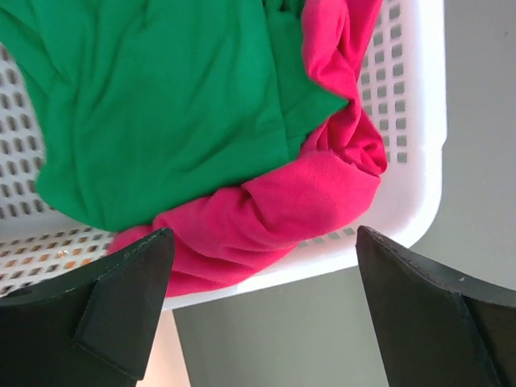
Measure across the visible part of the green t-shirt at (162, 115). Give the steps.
True span: about 20.0 cm
Edges: (36, 115), (329, 115)
Apparent span = 329 - 36 = 293 px
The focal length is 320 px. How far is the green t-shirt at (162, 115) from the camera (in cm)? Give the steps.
Distance from the camera = focal length * true span / apparent span = 320 * 20.0 / 293 = 21.8 cm
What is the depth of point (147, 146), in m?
0.219
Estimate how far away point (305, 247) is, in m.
0.192
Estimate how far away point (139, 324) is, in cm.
10.8
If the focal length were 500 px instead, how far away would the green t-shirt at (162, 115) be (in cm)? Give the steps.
Distance from the camera = focal length * true span / apparent span = 500 * 20.0 / 293 = 34.1 cm
